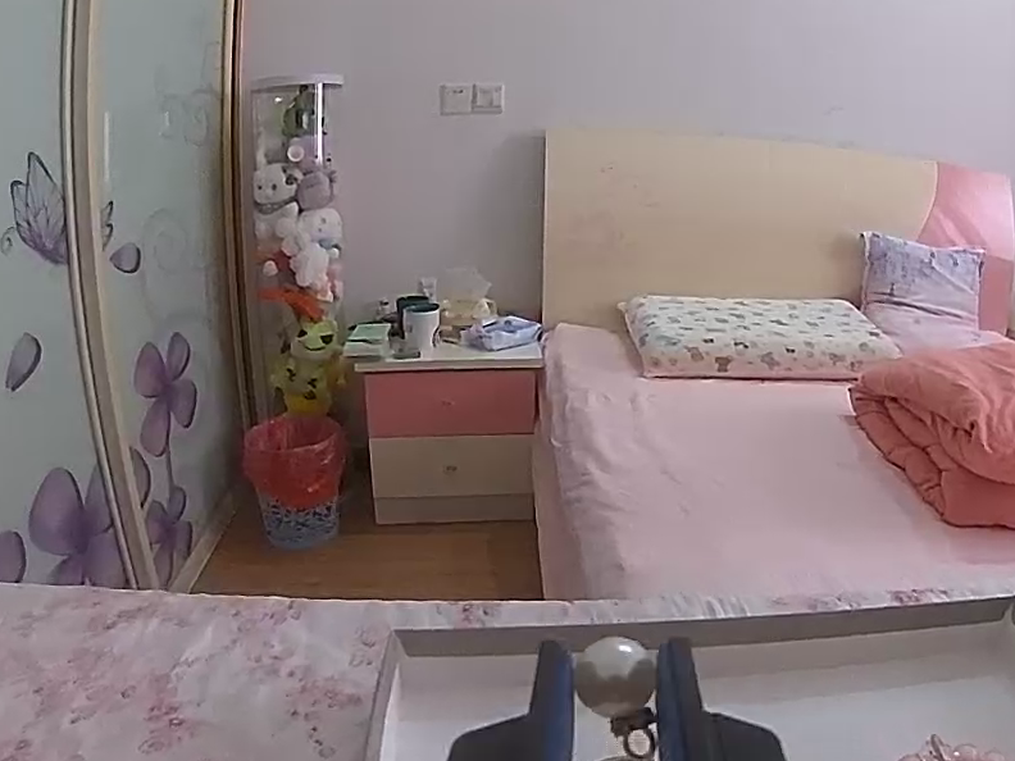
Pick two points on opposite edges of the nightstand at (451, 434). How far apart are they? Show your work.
Real size ≈ 45.6 cm
Opposite edges: (448, 346), (455, 520)
Size in the image = sqrt((455 - 448)^2 + (520 - 346)^2) = 174 px
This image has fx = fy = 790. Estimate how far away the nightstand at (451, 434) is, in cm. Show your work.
Depth = focal length * real size / size in the image = 790 * 45.6 / 174 = 207.0 cm
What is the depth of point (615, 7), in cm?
192.0
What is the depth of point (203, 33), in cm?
157.6
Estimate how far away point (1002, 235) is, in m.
2.222
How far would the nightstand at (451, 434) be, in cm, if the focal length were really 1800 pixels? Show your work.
Depth = focal length * real size / size in the image = 1800 * 45.6 / 174 = 471.7 cm
